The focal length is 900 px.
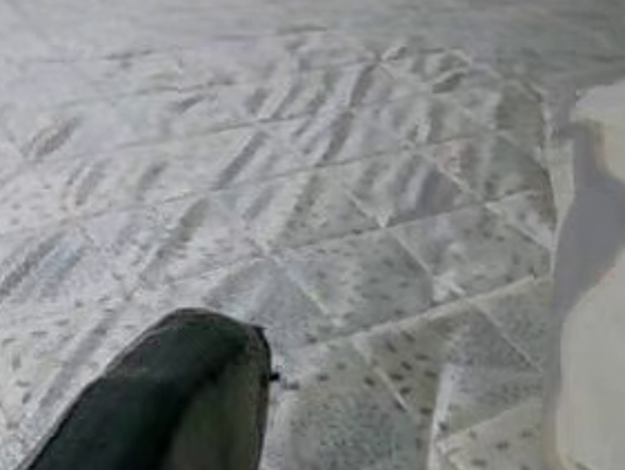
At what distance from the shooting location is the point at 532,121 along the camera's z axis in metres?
0.842

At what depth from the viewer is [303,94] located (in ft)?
2.880

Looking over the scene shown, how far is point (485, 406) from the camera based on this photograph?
20.78 inches

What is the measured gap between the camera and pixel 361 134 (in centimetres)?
81.0

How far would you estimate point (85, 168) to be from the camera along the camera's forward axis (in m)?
0.748

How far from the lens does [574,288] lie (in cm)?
45.3

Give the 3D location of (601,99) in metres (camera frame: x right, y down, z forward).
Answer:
(0.209, -0.099, 0.637)

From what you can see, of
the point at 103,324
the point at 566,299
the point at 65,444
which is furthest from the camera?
the point at 103,324

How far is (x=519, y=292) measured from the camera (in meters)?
0.617

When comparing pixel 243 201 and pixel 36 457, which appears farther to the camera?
pixel 243 201

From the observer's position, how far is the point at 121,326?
0.580 metres

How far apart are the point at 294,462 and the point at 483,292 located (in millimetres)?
200

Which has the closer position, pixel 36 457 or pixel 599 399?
pixel 36 457

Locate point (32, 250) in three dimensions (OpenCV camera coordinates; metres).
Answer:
(-0.185, 0.012, 0.651)

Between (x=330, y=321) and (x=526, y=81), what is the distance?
448 millimetres

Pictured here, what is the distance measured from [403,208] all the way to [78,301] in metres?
0.248

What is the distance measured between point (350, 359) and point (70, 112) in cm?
40.1

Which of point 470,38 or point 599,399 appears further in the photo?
point 470,38

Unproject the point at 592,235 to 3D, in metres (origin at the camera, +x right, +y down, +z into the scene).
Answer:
(0.154, 0.000, 0.483)

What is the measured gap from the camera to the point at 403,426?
51.1 cm

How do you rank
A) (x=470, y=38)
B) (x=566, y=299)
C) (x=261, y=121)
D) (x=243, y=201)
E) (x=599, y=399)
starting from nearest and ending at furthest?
(x=599, y=399), (x=566, y=299), (x=243, y=201), (x=261, y=121), (x=470, y=38)

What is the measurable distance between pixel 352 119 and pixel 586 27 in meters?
0.391

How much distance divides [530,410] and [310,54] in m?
0.535
